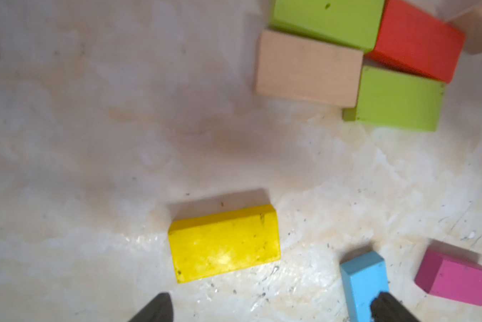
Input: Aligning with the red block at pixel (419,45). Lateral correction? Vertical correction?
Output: Translate 8.8 centimetres to the right and 8.6 centimetres up.
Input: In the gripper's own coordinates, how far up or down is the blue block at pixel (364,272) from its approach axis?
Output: For the arm to point straight at the blue block at pixel (364,272), its up/down shift in the gripper frame is 4.3 centimetres down.
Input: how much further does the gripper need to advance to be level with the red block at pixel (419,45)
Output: Approx. 9.7 centimetres.
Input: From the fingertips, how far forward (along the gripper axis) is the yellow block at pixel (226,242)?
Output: Around 4.1 centimetres to go.
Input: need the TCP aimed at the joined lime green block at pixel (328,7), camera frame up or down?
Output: Up, in the image.
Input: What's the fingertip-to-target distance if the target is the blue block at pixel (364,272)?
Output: That's about 9.3 centimetres.
